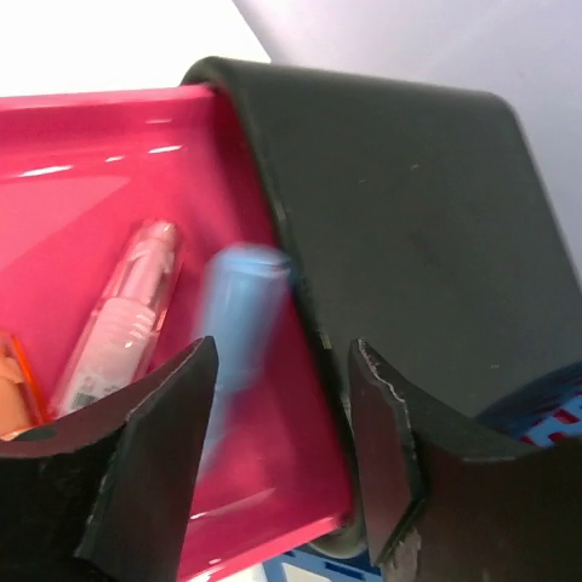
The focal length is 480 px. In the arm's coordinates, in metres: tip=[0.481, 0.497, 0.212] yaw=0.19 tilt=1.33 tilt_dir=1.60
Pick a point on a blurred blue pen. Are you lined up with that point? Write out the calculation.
Blurred blue pen: pixel (240, 315)
Spot straight below the gripper: (239, 369)
Gap right in the picture ~ -0.006 m
Gap up in the picture ~ 0.016 m
Picture right, in the arm's axes = (cos(yaw), sin(yaw)) = (cos(0.19), sin(0.19)) = (0.982, 0.189)
Picture up, in the arm's axes = (-sin(yaw), cos(yaw)) = (-0.189, 0.982)
Move = gap right * picture right + gap up * picture up = -0.006 * (0.982, 0.189) + 0.016 * (-0.189, 0.982) = (-0.009, 0.015) m
New position = tip + move = (0.481, 0.497) + (-0.009, 0.015) = (0.472, 0.512) m
Length of the move = sqrt((-0.009)**2 + 0.015**2) = 0.017 m
Lined up (within 0.02 m)? 0.017 < 0.02, so yes
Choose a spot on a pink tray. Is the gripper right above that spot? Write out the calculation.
Pink tray: pixel (58, 182)
Spot straight below the gripper: (239, 369)
Gap right in the picture ~ -0.069 m
Gap up in the picture ~ 0.066 m
Picture right, in the arm's axes = (cos(yaw), sin(yaw)) = (cos(0.19), sin(0.19)) = (0.982, 0.189)
Picture up, in the arm's axes = (-sin(yaw), cos(yaw)) = (-0.189, 0.982)
Move = gap right * picture right + gap up * picture up = -0.069 * (0.982, 0.189) + 0.066 * (-0.189, 0.982) = (-0.080, 0.052) m
New position = tip + move = (0.481, 0.497) + (-0.080, 0.052) = (0.401, 0.549) m
Length of the move = sqrt((-0.080)**2 + 0.052**2) = 0.095 m
Lined up (within 0.02 m)? 0.095 >= 0.02, so no
